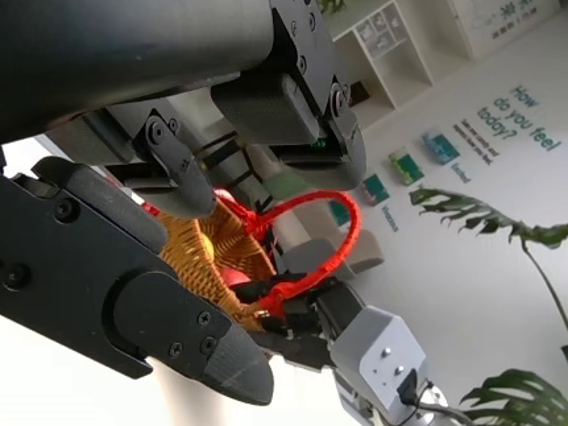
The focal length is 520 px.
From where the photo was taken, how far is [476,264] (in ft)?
9.861

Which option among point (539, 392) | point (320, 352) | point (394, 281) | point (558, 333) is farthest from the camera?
point (394, 281)

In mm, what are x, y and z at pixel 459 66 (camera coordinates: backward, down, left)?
(-4015, -1129, -1348)

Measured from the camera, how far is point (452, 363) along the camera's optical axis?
276.0 centimetres

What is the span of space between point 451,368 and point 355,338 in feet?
8.672

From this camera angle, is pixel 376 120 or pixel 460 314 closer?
pixel 460 314

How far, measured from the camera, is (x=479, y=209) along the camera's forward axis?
201.8 cm

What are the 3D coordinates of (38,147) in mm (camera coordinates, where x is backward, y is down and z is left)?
(-512, -66, 245)

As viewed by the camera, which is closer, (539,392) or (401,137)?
(539,392)

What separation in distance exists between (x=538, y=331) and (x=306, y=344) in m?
2.541

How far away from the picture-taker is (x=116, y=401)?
40.9cm

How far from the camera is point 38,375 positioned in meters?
0.353

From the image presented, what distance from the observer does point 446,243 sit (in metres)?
3.187

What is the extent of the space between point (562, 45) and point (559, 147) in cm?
91.2

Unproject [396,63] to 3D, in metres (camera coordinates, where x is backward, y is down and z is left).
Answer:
(-4.142, -1.187, -0.889)

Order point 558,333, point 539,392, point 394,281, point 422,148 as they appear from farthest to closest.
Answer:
point 422,148
point 394,281
point 558,333
point 539,392

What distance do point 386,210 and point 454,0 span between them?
1.565 meters

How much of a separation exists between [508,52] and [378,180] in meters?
1.357

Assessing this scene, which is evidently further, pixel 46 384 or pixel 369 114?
pixel 369 114

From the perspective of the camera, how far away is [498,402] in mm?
1593

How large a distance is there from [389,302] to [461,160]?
109.6 cm

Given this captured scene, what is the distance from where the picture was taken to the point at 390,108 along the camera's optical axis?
13.603 ft

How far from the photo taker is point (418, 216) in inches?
133.99
